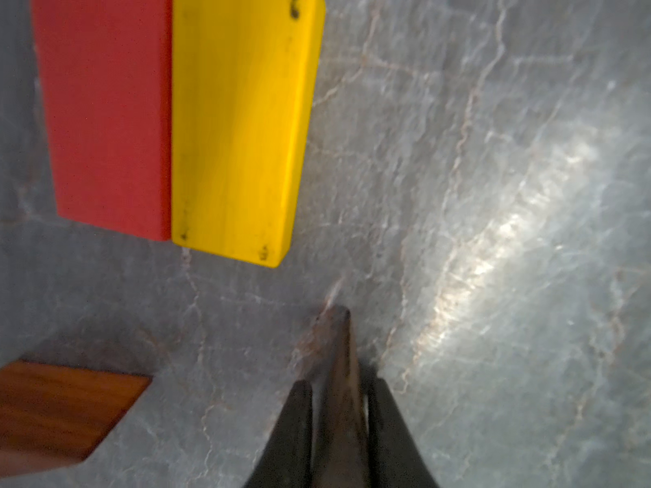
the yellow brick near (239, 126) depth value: 6.1cm
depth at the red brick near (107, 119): 6.3cm
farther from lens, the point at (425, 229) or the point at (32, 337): the point at (32, 337)
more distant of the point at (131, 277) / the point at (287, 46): the point at (131, 277)
